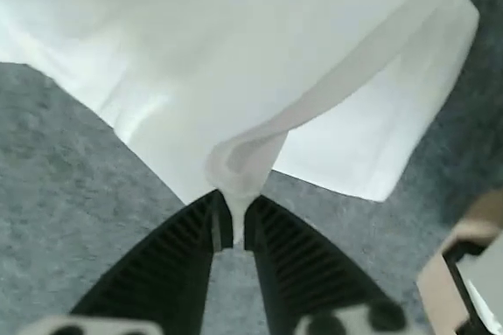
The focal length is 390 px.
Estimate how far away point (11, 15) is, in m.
0.169
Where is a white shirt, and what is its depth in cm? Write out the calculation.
Pixel: (244, 79)
Edge pixels: (7, 62), (464, 62)
Size in pixels = 464 - 7 = 457 px
True size ≈ 22.1 cm
Depth = focal length · true size / size in pixels = 390 · 22.1 / 457 = 18.9 cm
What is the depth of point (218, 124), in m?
0.186
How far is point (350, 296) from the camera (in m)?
0.083
